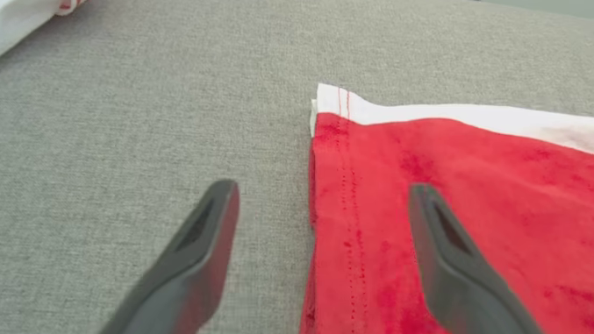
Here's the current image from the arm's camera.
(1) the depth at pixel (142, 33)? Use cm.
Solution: 27.4 cm.
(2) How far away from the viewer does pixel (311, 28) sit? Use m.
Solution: 0.302 m.
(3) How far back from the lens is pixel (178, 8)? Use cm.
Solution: 30.2 cm.
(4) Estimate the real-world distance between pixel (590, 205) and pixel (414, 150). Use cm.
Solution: 8.2 cm.
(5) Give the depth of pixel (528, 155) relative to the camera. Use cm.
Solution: 20.8 cm.
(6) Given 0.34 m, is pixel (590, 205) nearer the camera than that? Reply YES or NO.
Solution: YES.
